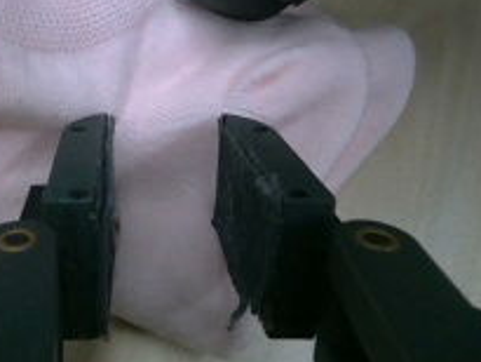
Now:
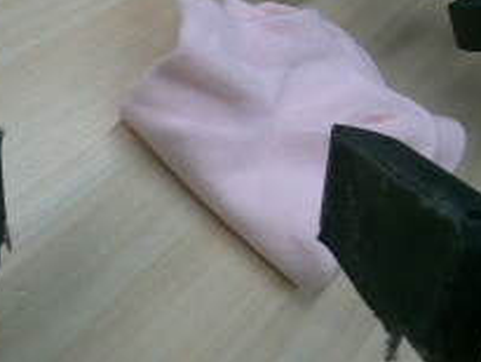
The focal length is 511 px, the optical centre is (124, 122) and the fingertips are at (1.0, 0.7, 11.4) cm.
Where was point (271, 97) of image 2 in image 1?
[110, 94]
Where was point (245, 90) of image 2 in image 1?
[56, 111]
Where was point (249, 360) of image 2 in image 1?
out of view
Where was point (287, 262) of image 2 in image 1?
[175, 324]
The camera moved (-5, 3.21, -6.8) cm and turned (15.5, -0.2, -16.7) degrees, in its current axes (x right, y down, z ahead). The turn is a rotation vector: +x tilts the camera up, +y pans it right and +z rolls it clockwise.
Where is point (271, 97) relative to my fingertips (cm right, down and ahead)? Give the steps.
Match in image 1: (110, 94)
Lens distortion: small
With the camera's turn undone = (110, 94) rotated by (-15.5, 0.2, 16.7) degrees = (100, 229)
Shift in x = 100 − 271 = -171 px
Pixels from centre = 100 − 124 = -24 px
Depth = (focal length × move right − pixels from centre × move ahead) / shift = (511 × (-5) − (-24) × (-6.8)) / (-171) = (-2555 − 163.2) / (-171) = -2718.2 / (-171) = 15.9 cm
Right of the camera = (x − centre x) × depth / focal length = (271 − 124) × 15.9 / 511 = 4.6 cm
Down from the camera = (y − centre y) × depth / focal length = (97 − 122) × 15.9 / 511 = -0.8 cm
Offset = (right, down, depth) − fingertips = (4.6, -0.8, 15.9) − (1.0, 0.7, 11.4) = (3.6, -1.5, 4.5) cm
Between the fingers? no
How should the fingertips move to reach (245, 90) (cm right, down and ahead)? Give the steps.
Match in image 1: (56, 111)
Lens distortion: small
With the camera's turn undone = (56, 111) rotated by (-15.5, 0.2, 16.7) degrees = (42, 230)
Shift in x = 42 − 245 = -203 px
Pixels from centre = 42 − 124 = -82 px
Depth = (focal length × move right − pixels from centre × move ahead) / shift = (511 × (-5) − (-82) × (-6.8)) / (-203) = (-2555 − 557.6) / (-203) = -3112.6 / (-203) = 15.3 cm
Right of the camera = (x − centre x) × depth / focal length = (245 − 124) × 15.3 / 511 = 3.6 cm
Down from the camera = (y − centre y) × depth / focal length = (90 − 122) × 15.3 / 511 = -1.0 cm
Offset = (right, down, depth) − fingertips = (3.6, -1.0, 15.3) − (1.0, 0.7, 11.4) = (2.6, -1.7, 3.9) cm
Between the fingers? no
